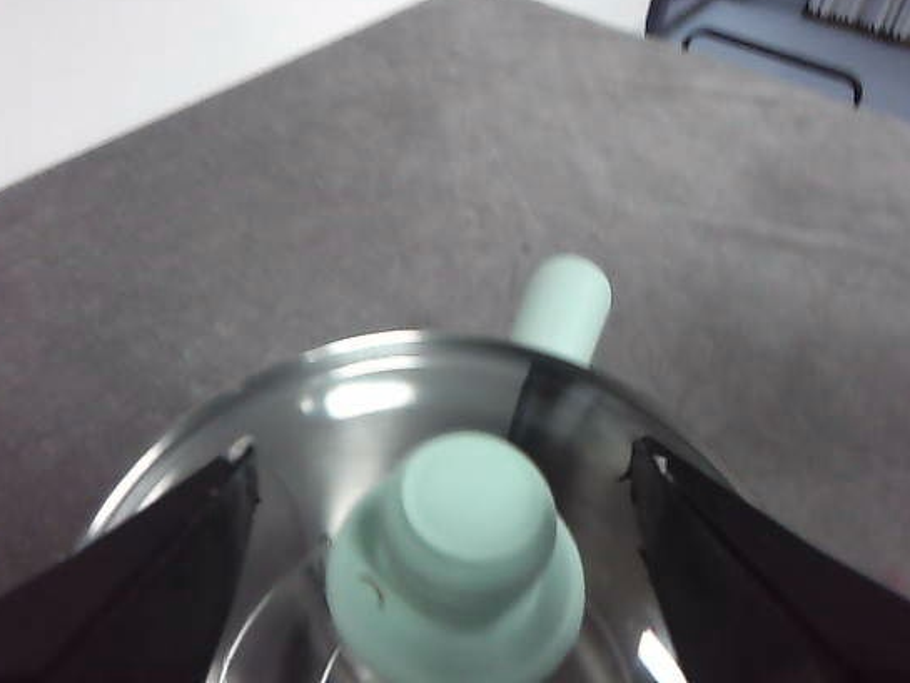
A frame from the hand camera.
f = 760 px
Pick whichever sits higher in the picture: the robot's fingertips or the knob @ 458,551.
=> The robot's fingertips
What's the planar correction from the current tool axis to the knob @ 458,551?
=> Right by 0.1 centimeters, down by 1.8 centimeters
